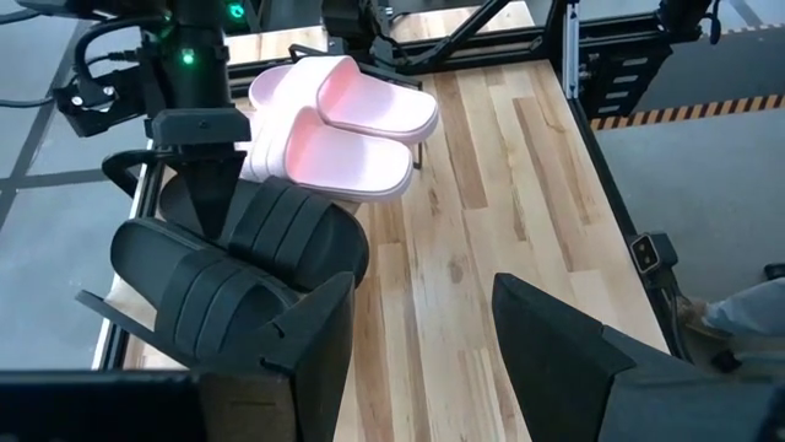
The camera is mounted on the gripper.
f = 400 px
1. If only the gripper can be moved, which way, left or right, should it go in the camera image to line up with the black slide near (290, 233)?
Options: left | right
left
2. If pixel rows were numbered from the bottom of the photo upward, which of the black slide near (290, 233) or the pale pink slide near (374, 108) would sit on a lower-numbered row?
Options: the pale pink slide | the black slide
the black slide
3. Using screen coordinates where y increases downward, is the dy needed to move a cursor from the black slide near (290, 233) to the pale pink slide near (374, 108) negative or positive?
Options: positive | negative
negative
